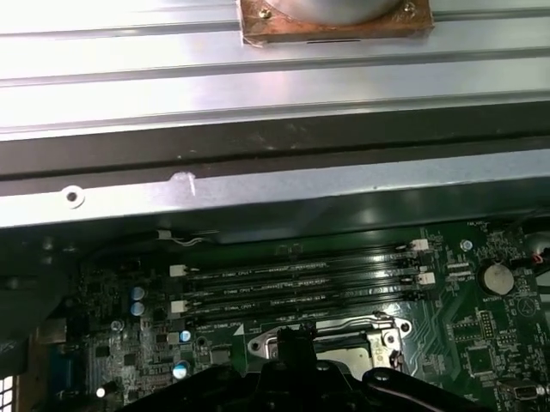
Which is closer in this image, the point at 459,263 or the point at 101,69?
the point at 459,263

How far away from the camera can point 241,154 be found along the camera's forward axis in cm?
7.4

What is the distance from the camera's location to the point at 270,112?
0.853 ft

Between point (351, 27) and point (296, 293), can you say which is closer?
point (296, 293)

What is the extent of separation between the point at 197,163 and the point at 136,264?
0.16 meters

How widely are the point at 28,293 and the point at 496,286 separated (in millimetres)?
259

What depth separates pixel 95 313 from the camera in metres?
0.21

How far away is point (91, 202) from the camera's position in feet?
0.23

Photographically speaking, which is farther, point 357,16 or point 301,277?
point 357,16

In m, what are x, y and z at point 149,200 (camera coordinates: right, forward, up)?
(-0.027, 0.072, 0.002)

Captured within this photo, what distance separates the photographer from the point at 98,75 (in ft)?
0.84

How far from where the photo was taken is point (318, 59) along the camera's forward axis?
275mm

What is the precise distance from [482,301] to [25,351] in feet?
0.89

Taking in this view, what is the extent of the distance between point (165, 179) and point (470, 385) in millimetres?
233

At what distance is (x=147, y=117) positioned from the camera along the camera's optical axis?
25.1 cm

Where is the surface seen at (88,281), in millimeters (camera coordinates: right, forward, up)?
(-116, 211, -45)

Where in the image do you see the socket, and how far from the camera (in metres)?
(331, 339), 0.208 metres

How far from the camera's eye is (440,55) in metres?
0.28
